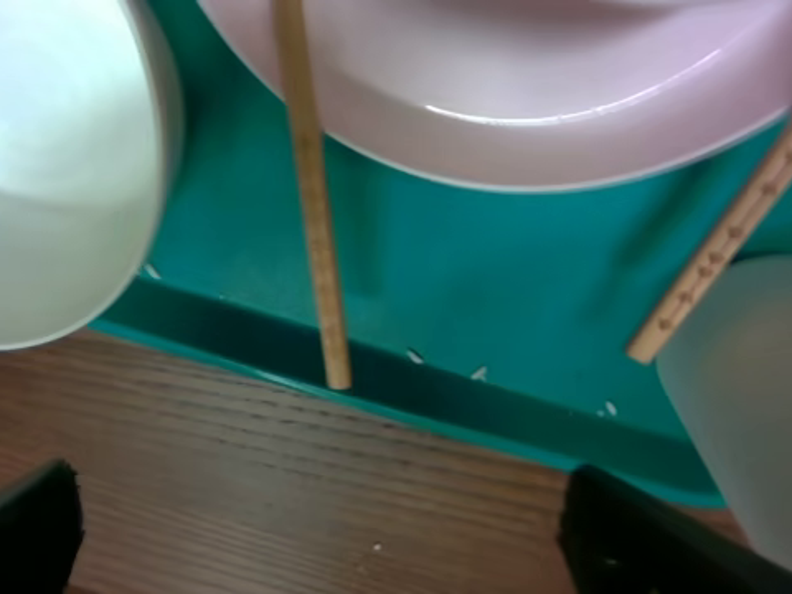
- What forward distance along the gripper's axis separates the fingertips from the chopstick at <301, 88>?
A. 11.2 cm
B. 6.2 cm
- B
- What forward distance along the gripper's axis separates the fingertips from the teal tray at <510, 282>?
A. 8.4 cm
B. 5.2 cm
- A
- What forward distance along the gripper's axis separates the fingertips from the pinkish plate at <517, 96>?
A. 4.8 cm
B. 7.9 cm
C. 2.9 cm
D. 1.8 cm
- B
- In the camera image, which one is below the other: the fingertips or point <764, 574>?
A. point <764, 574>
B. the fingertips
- A
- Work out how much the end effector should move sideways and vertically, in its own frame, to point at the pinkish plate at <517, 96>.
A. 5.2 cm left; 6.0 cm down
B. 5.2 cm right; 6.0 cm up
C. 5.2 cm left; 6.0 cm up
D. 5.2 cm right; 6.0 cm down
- B
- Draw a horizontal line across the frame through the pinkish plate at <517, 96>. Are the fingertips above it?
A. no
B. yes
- A
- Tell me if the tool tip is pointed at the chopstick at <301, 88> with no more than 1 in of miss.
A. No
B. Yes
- A
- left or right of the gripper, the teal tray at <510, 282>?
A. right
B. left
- A
